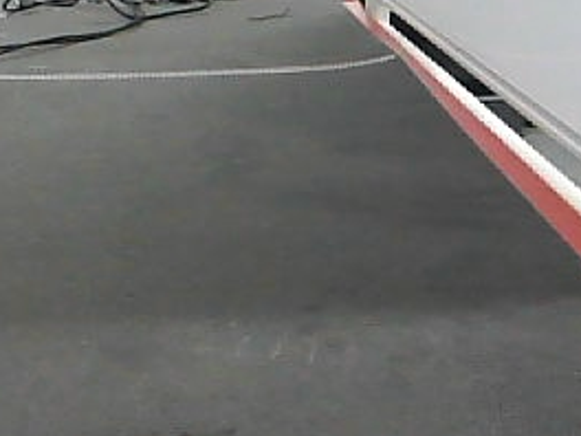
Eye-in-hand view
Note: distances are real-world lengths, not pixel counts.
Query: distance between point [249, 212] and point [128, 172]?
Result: 14.3 centimeters.
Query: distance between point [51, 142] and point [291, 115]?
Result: 23.4 centimeters.
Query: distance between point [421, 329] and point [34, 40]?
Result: 98.7 centimeters.
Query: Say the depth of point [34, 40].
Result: 144.5 centimeters.
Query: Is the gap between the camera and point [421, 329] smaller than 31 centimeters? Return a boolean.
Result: False
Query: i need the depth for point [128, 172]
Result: 88.7 centimeters.
